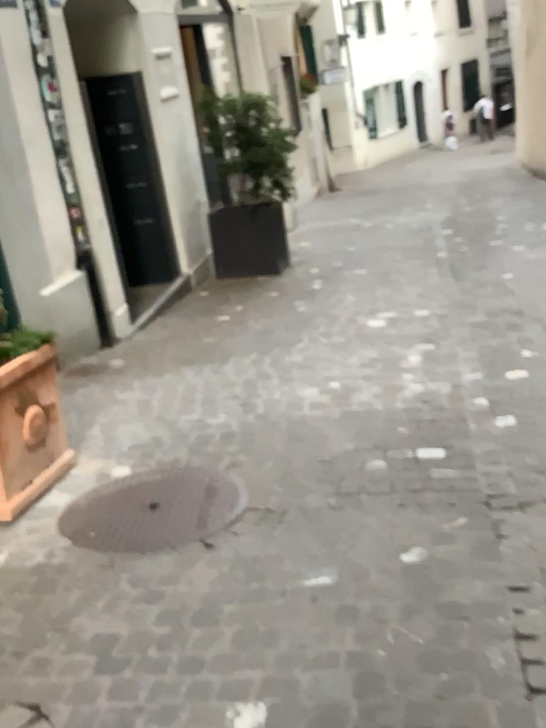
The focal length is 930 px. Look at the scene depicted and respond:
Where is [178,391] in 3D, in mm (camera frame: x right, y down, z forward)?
(-496, 145, 4884)

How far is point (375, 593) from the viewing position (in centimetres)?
271

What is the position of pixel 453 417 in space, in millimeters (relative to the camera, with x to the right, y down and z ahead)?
(798, 237, 4077)

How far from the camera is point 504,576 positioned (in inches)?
107

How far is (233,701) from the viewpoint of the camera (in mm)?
2314

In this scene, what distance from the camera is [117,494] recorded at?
12.0 feet

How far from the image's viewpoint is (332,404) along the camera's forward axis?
175 inches

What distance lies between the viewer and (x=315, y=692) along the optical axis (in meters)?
2.30

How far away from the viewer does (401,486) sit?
3.45 m

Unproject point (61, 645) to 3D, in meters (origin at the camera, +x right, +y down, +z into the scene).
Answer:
(-0.60, 0.80, 2.67)

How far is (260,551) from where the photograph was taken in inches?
121

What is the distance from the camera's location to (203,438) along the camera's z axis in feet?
13.8
